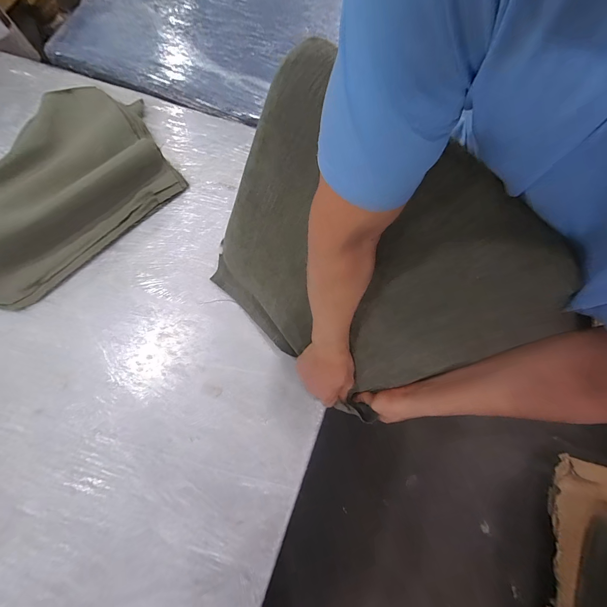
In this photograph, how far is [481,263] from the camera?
33.0 centimetres

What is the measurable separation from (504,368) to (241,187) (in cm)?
47.0

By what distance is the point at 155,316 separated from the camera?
0.615 m

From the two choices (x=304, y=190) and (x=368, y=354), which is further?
(x=368, y=354)

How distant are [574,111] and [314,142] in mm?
264

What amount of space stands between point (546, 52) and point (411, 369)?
0.387 meters

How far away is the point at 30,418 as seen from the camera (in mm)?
553

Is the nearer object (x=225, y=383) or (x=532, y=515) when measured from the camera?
(x=225, y=383)

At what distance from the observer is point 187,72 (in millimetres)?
775

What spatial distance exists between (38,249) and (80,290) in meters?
0.114

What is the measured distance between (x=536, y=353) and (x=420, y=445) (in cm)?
111.4

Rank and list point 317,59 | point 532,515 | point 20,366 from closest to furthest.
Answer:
point 317,59, point 20,366, point 532,515

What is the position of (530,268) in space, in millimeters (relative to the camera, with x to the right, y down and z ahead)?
(235, -37, 307)

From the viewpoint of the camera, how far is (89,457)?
0.535 m

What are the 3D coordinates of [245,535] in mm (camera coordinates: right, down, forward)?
(-98, 395, 507)

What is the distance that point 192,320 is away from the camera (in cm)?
61.1

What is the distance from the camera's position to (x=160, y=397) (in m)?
0.571

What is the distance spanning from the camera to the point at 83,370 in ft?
1.908

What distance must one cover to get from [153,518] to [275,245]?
51.0 centimetres

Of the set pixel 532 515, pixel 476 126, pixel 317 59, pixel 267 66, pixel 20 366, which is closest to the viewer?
pixel 476 126

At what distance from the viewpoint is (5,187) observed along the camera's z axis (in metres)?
0.588

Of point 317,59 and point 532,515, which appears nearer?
point 317,59

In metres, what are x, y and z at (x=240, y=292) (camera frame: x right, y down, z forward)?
(-0.127, -0.022, 0.603)
